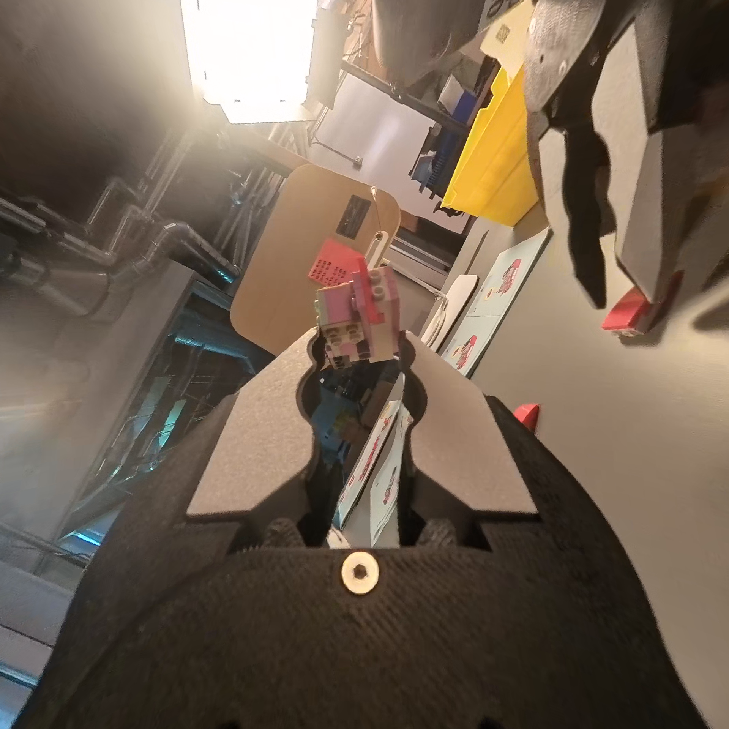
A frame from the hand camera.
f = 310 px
Need depth of point (27, 264) from the camera. Give it in metres. Use a full sentence. Answer: Looking through the camera, point (27, 264) is about 1.93 m away.
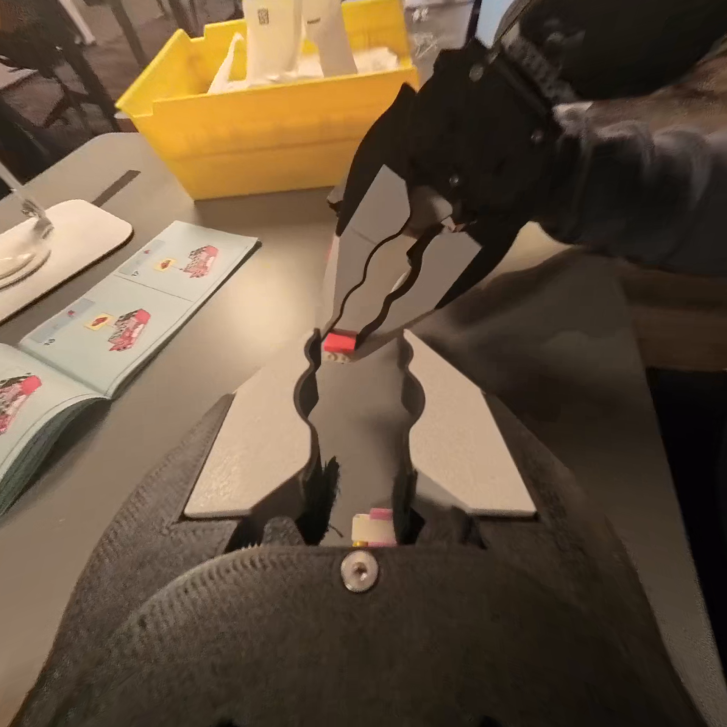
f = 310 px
Need depth of point (543, 546) from the camera. Give it in metres. Use a full sentence. Answer: Looking through the camera, point (543, 546) is about 0.06 m away.
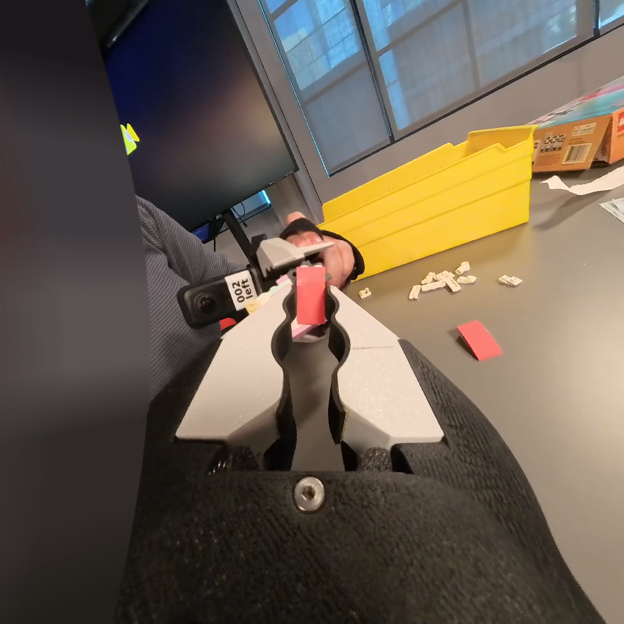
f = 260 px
Need depth of point (323, 332) from the camera. Give it in metres. Use a full sentence. Answer: Looking through the camera, point (323, 332) is about 0.17 m away.
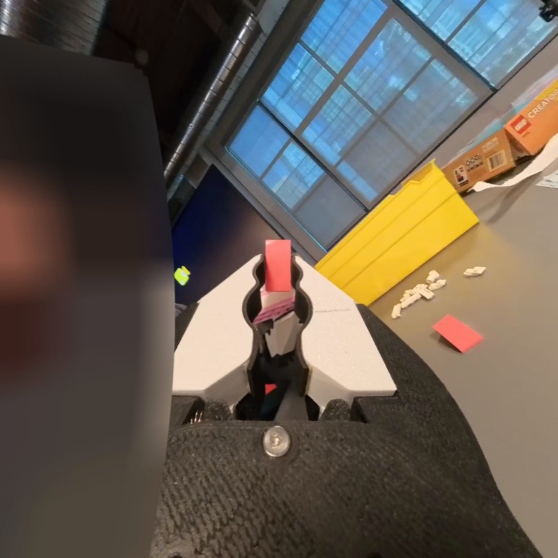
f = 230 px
Need depth of point (475, 327) from the camera. Give it in metres. Use a full sentence. Answer: Looking through the camera, point (475, 327) is about 0.17 m away.
